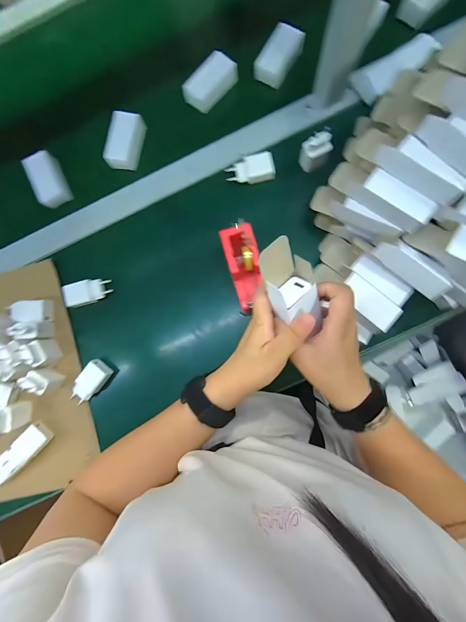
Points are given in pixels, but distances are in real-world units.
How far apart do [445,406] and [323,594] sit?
0.815 m

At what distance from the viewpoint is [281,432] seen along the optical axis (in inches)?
13.09

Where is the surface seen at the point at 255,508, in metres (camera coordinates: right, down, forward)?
(0.016, 0.141, 0.198)

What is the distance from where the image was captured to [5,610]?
16.7 centimetres

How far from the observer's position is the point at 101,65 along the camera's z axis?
0.656 meters

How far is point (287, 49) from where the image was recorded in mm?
493

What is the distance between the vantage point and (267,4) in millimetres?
629

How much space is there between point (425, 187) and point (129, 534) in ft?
1.468

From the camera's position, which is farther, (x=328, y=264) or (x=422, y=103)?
(x=328, y=264)

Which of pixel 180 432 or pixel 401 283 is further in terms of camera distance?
pixel 401 283

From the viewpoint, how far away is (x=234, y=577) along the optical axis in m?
0.150

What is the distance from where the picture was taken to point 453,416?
0.762 meters

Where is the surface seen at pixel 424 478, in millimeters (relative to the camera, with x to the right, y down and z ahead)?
(190, 166, 276)

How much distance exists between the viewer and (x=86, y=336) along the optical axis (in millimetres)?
505

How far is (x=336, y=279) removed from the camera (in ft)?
1.423

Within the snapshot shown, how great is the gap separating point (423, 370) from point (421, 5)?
78.6cm

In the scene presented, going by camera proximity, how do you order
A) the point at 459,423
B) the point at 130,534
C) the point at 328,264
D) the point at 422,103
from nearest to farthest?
the point at 130,534, the point at 422,103, the point at 328,264, the point at 459,423

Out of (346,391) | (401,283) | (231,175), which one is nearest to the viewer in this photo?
(346,391)

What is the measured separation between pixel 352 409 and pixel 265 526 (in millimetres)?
138

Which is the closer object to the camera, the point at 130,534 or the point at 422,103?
the point at 130,534

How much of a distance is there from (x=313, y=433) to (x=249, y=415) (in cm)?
8.8

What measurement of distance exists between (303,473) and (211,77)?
0.615 m

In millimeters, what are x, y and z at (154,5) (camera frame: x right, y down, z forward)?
(-173, -670, 617)
